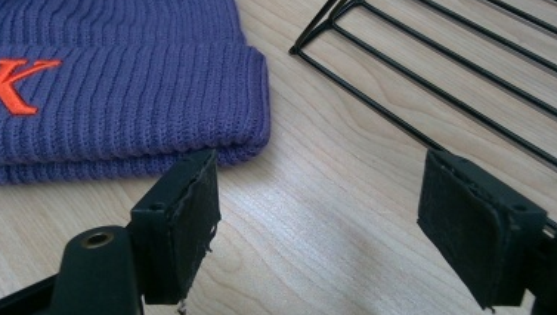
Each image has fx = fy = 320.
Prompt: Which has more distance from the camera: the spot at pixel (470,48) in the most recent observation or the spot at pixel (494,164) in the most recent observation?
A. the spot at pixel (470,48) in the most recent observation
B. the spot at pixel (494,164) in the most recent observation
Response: A. the spot at pixel (470,48) in the most recent observation

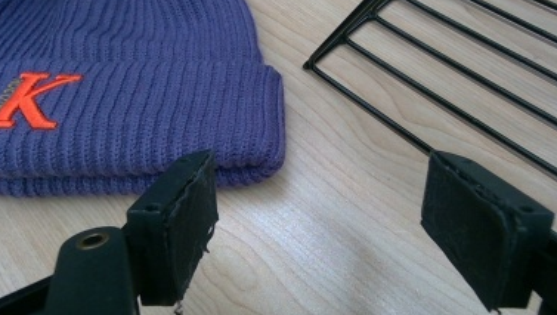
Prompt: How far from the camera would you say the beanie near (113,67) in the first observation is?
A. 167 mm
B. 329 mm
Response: A. 167 mm

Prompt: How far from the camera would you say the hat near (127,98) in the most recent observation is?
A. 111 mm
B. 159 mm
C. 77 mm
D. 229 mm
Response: B. 159 mm

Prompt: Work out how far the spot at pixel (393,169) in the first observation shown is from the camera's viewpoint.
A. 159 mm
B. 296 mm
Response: A. 159 mm

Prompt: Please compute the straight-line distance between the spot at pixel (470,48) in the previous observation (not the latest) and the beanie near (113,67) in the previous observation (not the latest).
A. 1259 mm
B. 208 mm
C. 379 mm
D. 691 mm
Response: B. 208 mm

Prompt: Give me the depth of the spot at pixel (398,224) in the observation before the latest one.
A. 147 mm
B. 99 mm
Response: A. 147 mm

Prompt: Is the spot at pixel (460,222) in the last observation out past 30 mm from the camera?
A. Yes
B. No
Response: A. Yes

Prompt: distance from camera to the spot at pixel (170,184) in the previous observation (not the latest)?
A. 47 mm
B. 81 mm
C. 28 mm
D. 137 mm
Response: B. 81 mm

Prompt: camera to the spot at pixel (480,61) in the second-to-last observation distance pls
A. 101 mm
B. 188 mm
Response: B. 188 mm

